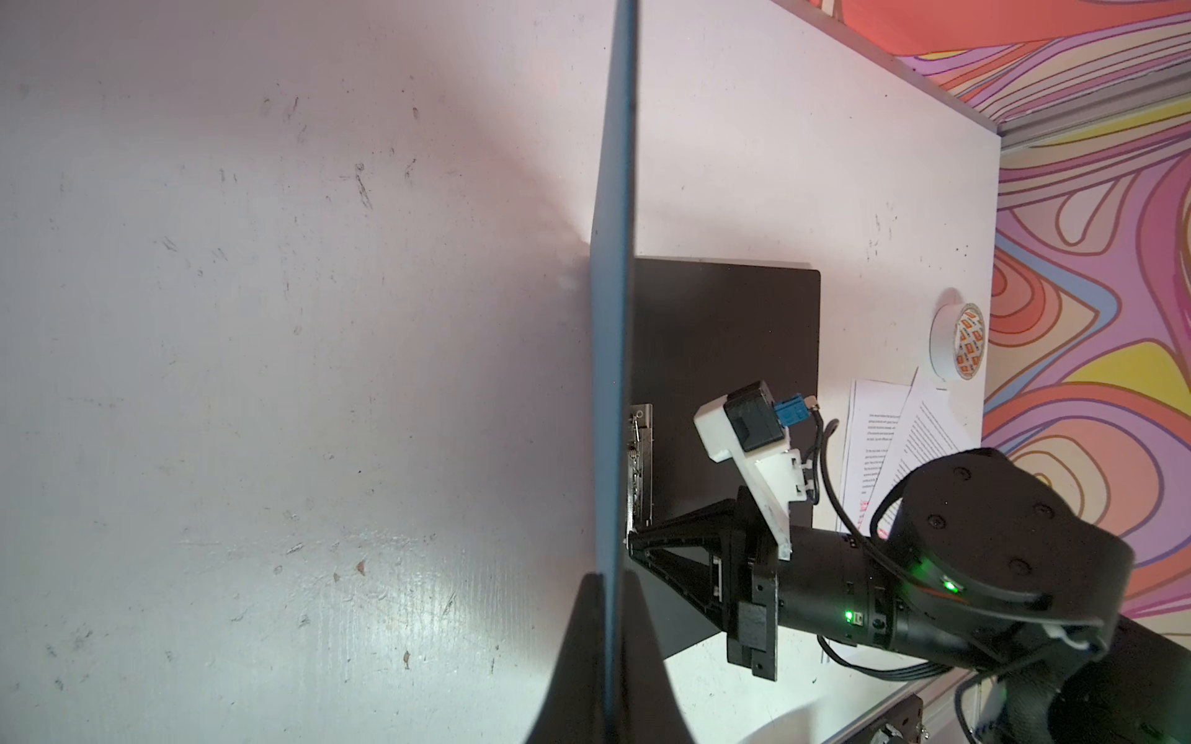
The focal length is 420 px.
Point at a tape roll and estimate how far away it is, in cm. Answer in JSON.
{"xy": [957, 329], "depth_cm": 52.1}
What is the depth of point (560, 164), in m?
0.280
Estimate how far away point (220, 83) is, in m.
0.197
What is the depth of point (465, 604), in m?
0.265
